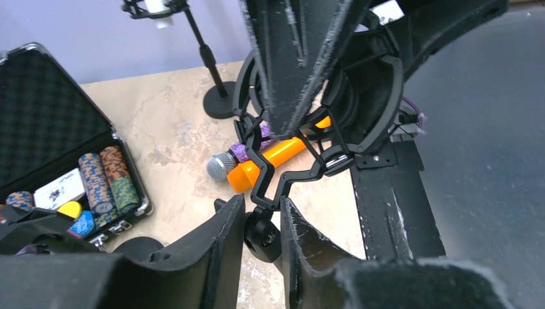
Which sits in front relative to the camera, the spot at <194, 24> or the spot at <236, 222>?
Answer: the spot at <236, 222>
Which sits in front relative to the camera, the spot at <143, 174> or the spot at <414, 174>?
Answer: the spot at <414, 174>
Which sits in front relative to the camera, the spot at <503, 151> or the spot at <466, 91>?
Answer: the spot at <503, 151>
Depth of the spot at <216, 167> from the viewer? Report lengths in m.
Answer: around 0.501 metres
Report the point-to-point distance between the spot at <236, 222> and the spot at <216, 167>. Report lengths in m.
Answer: around 0.406 metres
